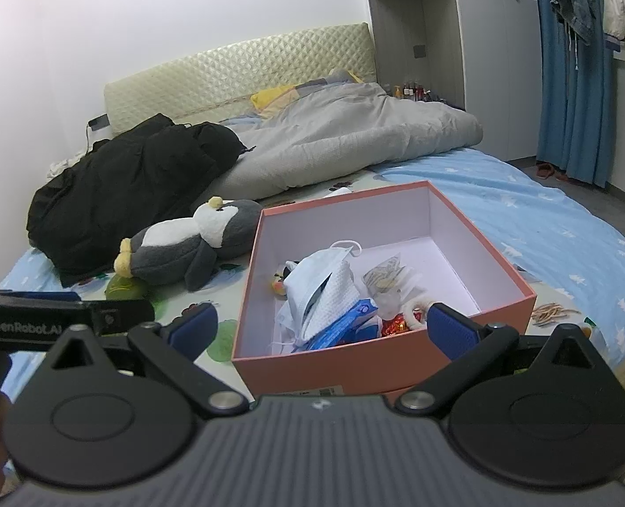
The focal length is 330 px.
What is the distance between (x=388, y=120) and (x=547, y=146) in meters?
1.63

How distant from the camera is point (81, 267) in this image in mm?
683

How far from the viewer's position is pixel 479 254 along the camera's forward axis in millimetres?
395

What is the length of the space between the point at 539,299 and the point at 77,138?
2658 mm

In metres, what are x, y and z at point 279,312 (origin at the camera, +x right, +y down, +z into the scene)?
(-0.051, 0.092, 0.509)

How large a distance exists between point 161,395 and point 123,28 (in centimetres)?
243.7

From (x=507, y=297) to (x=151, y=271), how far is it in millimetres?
566

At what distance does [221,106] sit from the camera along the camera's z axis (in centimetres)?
186.4

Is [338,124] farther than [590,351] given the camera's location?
Yes

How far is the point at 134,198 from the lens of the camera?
0.71 meters

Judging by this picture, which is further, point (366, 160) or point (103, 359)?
point (366, 160)

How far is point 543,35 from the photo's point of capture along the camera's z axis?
142.5cm

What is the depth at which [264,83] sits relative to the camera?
1.83 m

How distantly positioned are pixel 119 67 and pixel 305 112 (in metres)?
1.44

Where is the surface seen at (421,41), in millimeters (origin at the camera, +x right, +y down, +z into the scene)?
(748, -1448, 1817)

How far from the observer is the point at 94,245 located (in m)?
0.68

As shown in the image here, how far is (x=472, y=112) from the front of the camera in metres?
1.71

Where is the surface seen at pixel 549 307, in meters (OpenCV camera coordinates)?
(0.344, 0.086, 0.384)

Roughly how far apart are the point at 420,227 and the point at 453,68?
5.426 feet

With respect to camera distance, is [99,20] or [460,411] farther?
[99,20]

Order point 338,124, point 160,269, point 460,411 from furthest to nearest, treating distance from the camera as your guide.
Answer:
point 338,124 > point 160,269 > point 460,411

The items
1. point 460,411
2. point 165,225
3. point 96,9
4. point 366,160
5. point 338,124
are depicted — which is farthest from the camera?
point 96,9

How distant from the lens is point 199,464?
0.04m
